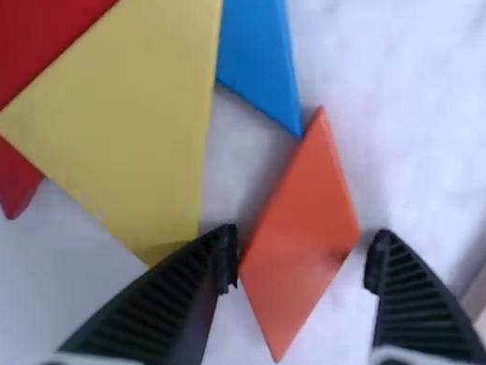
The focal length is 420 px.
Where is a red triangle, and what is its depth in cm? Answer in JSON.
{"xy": [11, 61], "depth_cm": 9.9}
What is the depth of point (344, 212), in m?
0.107
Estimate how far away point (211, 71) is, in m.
0.092
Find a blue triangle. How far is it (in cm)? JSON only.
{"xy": [260, 38], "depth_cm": 9.1}
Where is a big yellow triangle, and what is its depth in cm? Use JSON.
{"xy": [134, 128], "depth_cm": 9.9}
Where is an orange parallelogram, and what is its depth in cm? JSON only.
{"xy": [298, 231], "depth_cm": 10.9}
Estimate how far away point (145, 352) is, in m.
0.081
